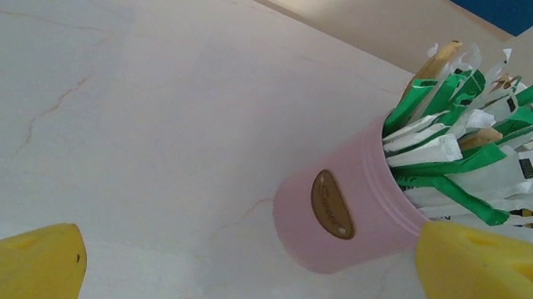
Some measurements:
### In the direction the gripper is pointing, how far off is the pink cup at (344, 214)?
16.3 cm.

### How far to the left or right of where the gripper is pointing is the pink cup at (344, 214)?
Right by 7.6 cm.

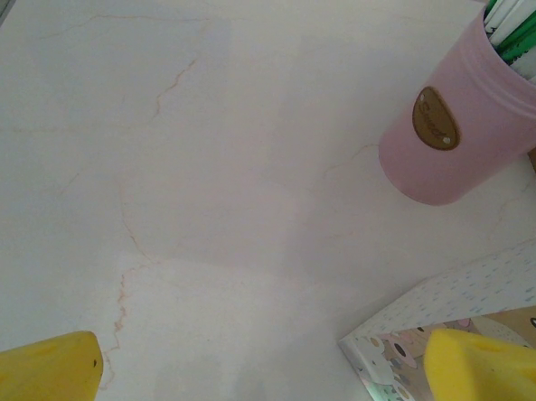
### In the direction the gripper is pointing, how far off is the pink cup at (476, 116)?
19.4 cm.

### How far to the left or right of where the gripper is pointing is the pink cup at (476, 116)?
Right by 15.7 cm.

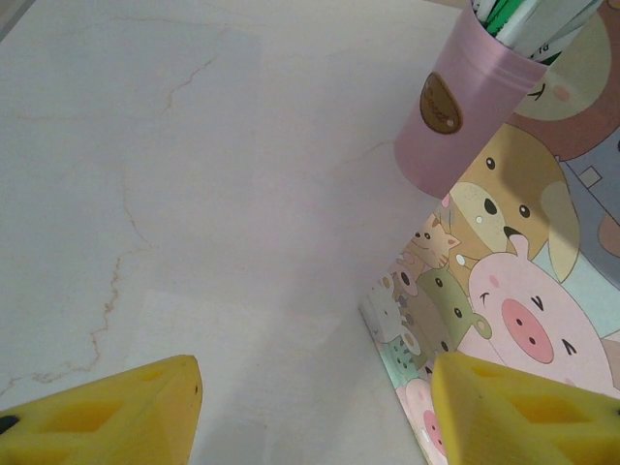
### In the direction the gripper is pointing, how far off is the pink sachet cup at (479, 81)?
22.2 cm.

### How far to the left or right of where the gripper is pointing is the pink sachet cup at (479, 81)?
Right by 11.7 cm.

